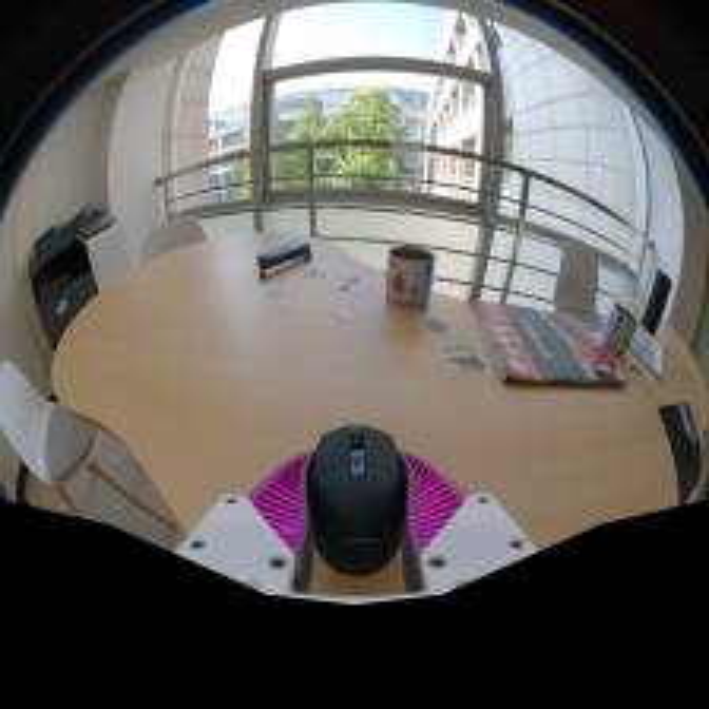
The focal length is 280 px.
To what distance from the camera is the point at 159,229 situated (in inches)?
40.79

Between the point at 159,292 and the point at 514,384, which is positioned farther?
the point at 159,292

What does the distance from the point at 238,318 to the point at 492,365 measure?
373 millimetres

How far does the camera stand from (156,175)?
57.81 inches

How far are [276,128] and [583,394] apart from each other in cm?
204.6

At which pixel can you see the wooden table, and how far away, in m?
[223,356], 0.330 m

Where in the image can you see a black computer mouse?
[352,498]

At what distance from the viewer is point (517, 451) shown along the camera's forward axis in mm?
225

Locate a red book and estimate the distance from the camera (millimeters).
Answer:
(558,340), 370 millimeters

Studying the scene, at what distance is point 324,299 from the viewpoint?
0.451 m

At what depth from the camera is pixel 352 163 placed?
54.28 inches

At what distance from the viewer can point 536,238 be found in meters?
1.391

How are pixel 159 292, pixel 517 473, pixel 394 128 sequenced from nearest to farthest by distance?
1. pixel 517 473
2. pixel 159 292
3. pixel 394 128

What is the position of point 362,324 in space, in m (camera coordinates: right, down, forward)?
(0.011, -0.041, 0.392)

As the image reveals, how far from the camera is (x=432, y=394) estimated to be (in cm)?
28.8

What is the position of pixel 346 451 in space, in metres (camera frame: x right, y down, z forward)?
(-0.004, 0.047, 0.127)

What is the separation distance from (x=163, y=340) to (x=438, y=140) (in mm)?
1706

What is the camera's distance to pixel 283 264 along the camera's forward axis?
1.830ft

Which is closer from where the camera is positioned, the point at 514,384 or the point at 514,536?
the point at 514,536

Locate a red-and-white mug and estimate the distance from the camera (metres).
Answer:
[409, 276], 0.392 metres

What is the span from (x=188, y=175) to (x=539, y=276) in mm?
2756
